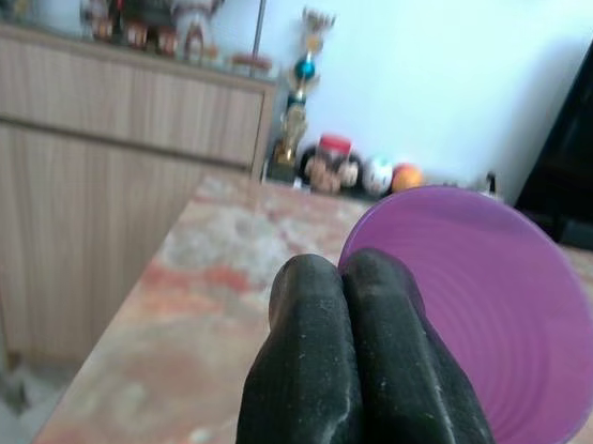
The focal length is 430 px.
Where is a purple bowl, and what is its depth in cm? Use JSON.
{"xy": [506, 306], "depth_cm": 13.7}
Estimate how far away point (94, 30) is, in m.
0.84
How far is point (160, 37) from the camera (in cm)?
84.9
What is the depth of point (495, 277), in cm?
13.9
